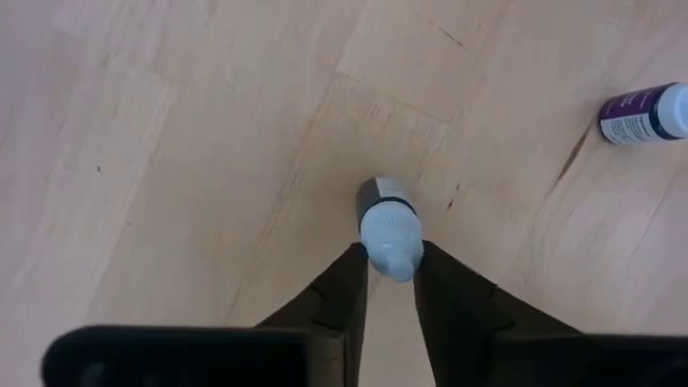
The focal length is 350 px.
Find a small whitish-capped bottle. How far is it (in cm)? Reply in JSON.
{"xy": [387, 228], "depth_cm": 9.0}
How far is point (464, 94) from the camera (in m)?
0.131
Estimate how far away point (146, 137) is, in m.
0.118
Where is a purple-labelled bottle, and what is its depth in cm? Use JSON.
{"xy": [641, 114], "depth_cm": 11.8}
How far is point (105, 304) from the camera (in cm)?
12.1
